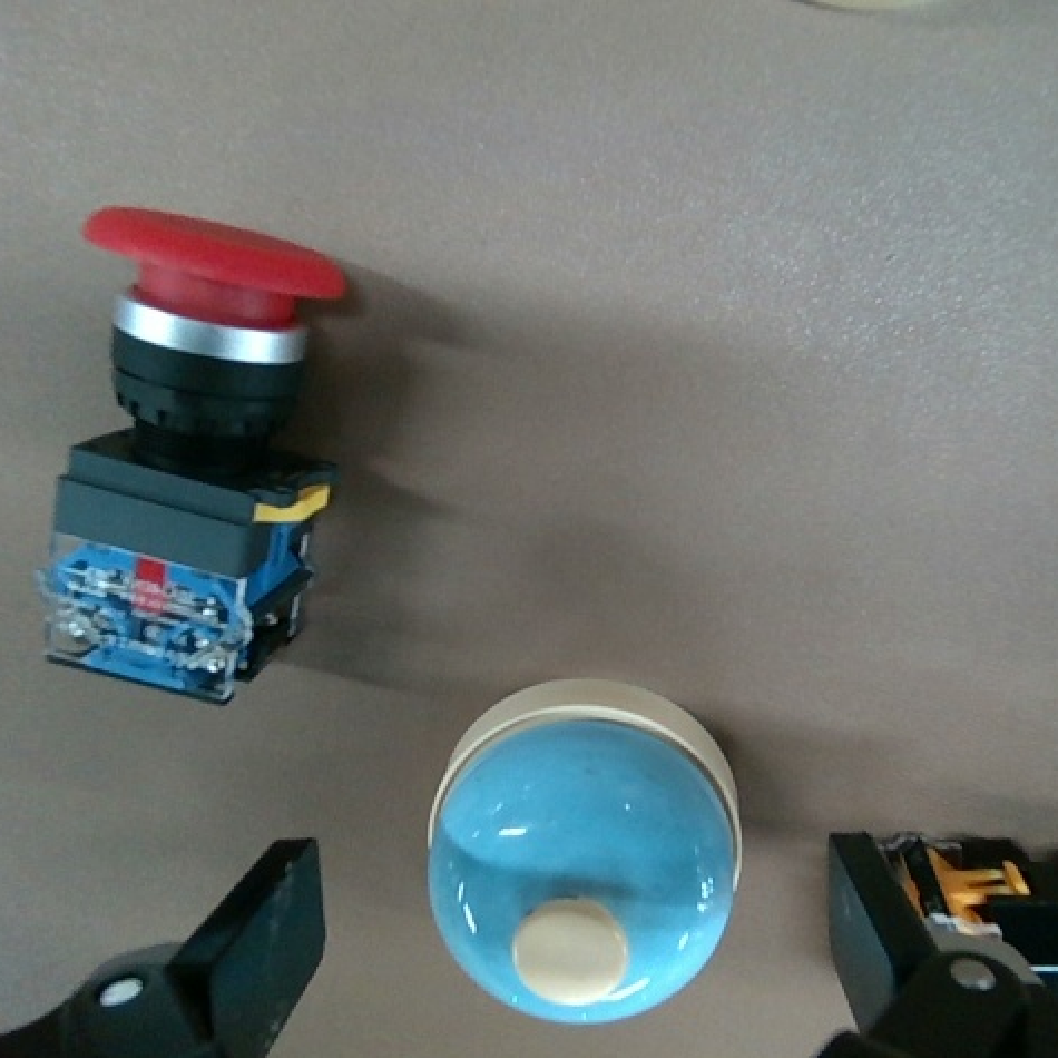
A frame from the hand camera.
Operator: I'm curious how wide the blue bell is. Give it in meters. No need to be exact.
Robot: ~0.06 m
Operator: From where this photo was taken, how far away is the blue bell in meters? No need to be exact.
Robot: ~0.15 m
